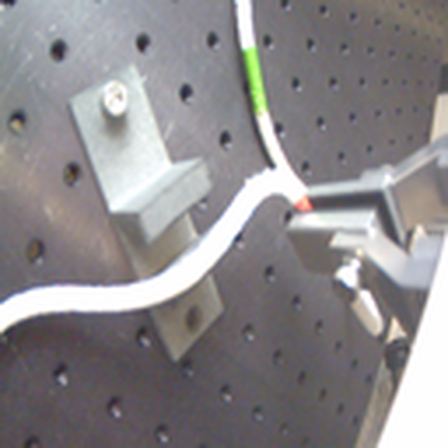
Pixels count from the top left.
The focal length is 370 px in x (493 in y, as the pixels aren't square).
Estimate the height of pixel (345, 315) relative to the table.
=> ~0.0 inches
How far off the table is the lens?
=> ~5.1 inches
